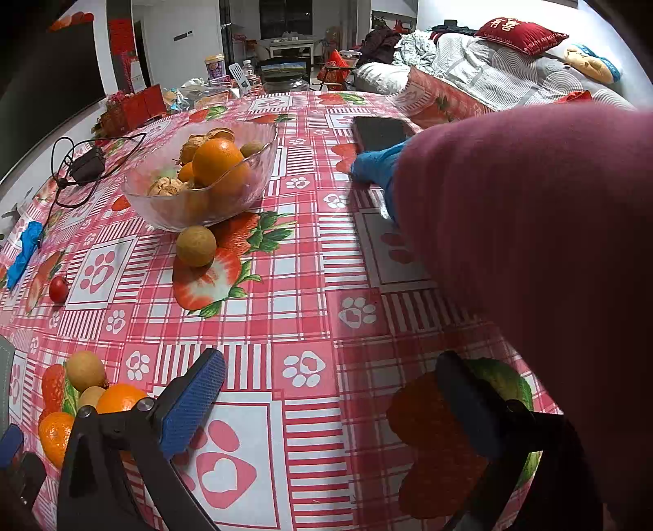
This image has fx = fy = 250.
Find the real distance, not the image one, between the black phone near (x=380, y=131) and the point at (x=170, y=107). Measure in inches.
34.6
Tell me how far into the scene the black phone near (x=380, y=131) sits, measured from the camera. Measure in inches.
9.8
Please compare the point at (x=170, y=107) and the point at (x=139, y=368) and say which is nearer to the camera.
point at (x=139, y=368)
